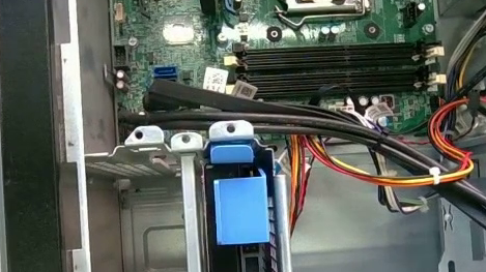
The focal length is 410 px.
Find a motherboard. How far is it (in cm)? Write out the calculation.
Position in the image: (268, 19)
Endpoints: (112, 34), (435, 34)
Span in pixels = 435 - 112 = 323 px
Actual span ≈ 24.4 cm
Depth = focal length · actual span / span in pixels = 410 · 24.4 / 323 = 31.0 cm
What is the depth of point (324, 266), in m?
0.319
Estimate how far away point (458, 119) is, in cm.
30.5
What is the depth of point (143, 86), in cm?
30.1
